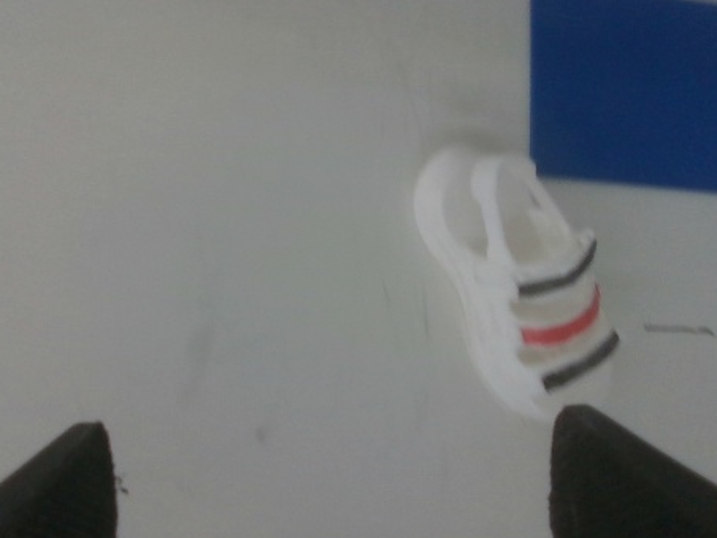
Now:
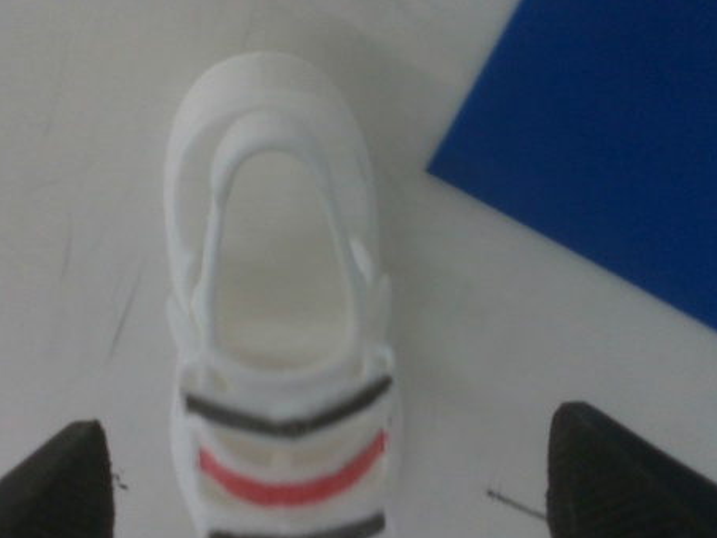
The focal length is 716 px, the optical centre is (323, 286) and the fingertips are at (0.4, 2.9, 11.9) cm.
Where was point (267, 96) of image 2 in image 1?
[473, 158]
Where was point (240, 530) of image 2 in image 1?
[556, 368]
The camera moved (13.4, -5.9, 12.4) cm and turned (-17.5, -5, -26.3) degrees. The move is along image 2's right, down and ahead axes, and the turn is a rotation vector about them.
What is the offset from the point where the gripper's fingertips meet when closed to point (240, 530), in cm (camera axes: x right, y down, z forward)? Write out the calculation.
Same point in image 1: (556, 368)
Lens distortion: small
With the camera's turn undone = (556, 368) rotated by (17.5, 5, 26.3) degrees = (610, 266)
Disparity in x = 610 − 240 = 370 px
Pixels from centre = 610 − 323 = 287 px
Depth = (focal length × move right − pixels from centre × move ahead) / disparity = (716 × 13.4 − 287 × 12.4) / 370 = (9594.4 − 3558.8) / 370 = 6035.6 / 370 = 16.3 cm
Right of the camera = (x − centre x) × depth / focal length = (240 − 323) × 16.3 / 716 = -1.9 cm
Down from the camera = (y − centre y) × depth / focal length = (530 − 286) × 16.3 / 716 = 5.6 cm
From the fingertips = (right, down, depth) − fingertips = (-1.9, 5.6, 16.3) − (0.4, 2.9, 11.9) = (-2.3, 2.7, 4.4) cm
Would closing now pinch that exact spot? no
